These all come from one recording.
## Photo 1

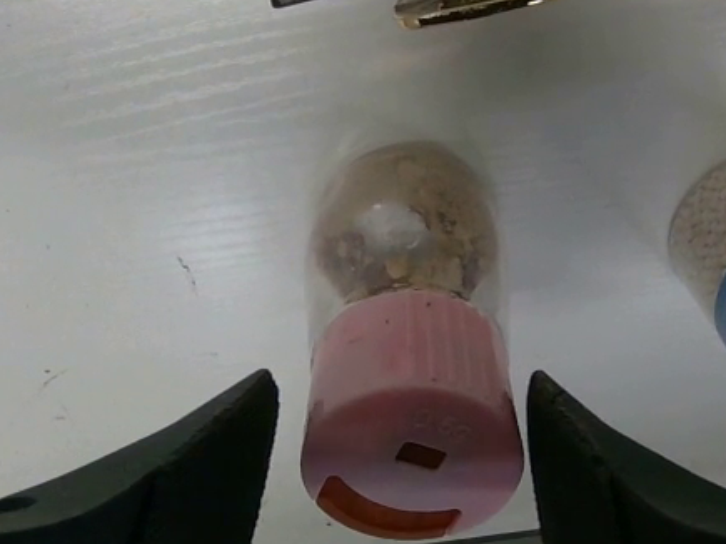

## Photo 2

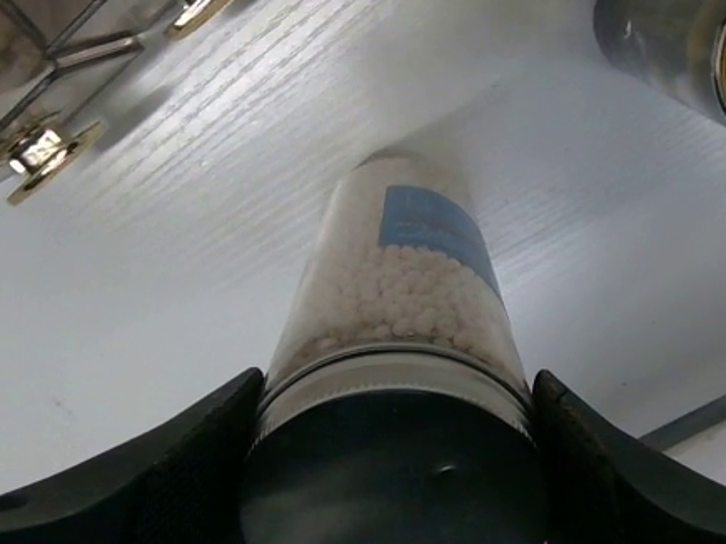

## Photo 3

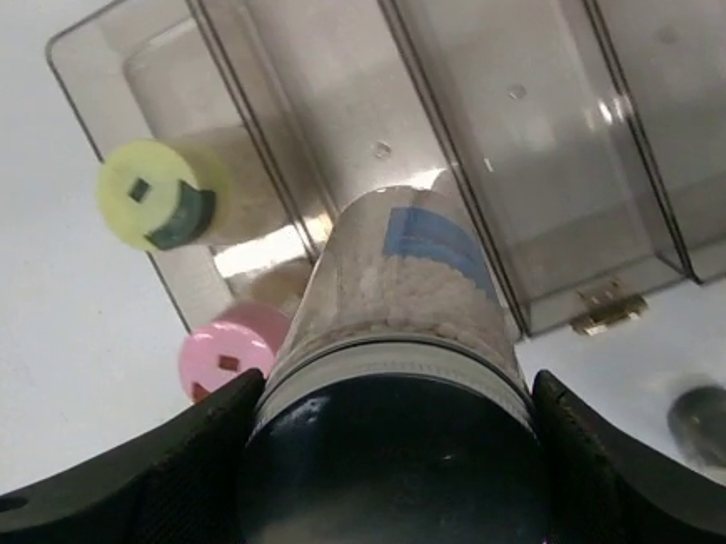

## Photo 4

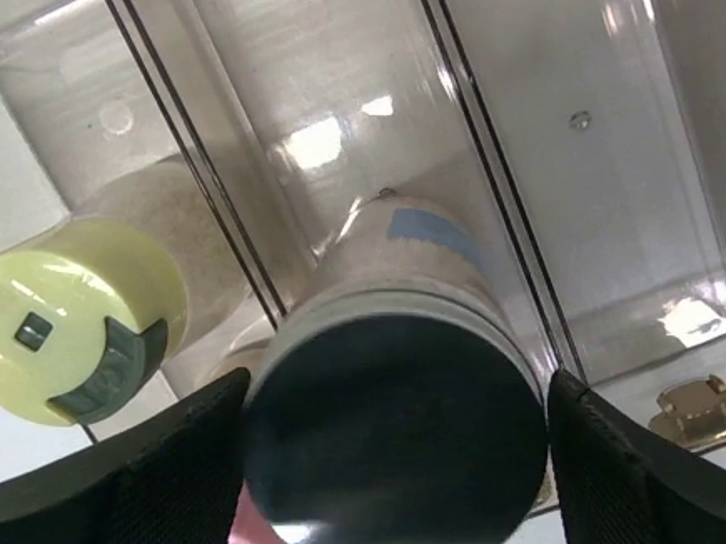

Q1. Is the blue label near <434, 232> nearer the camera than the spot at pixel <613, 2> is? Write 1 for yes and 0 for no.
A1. 1

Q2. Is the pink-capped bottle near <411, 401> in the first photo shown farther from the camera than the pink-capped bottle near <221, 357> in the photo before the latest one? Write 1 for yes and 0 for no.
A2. 0

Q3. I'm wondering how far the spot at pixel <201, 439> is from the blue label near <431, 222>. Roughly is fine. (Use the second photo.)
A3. Around 4 inches

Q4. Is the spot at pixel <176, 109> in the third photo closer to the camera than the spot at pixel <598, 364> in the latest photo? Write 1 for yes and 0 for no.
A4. 0

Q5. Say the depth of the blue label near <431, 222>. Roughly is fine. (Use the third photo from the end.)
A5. Around 7 inches

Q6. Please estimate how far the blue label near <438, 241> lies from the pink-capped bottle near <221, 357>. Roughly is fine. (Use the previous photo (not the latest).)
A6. Around 6 inches

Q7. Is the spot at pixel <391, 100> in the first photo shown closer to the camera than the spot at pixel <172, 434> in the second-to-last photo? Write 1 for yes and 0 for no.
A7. 0

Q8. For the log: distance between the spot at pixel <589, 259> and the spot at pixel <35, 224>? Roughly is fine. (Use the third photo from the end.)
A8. Around 9 inches

